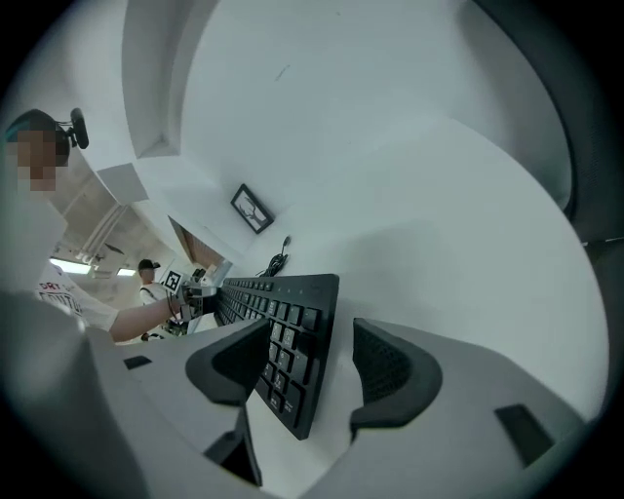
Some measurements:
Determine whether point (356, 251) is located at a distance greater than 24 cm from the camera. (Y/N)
N
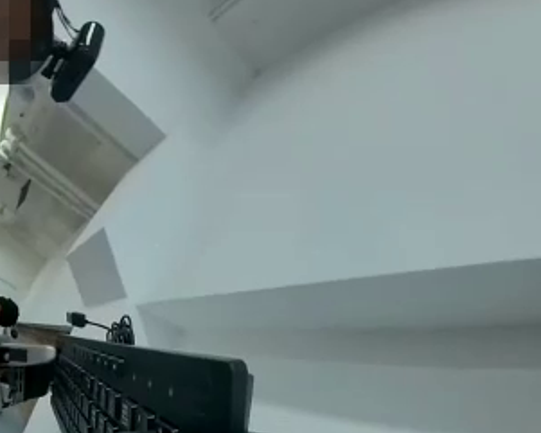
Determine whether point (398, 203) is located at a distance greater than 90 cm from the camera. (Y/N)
N
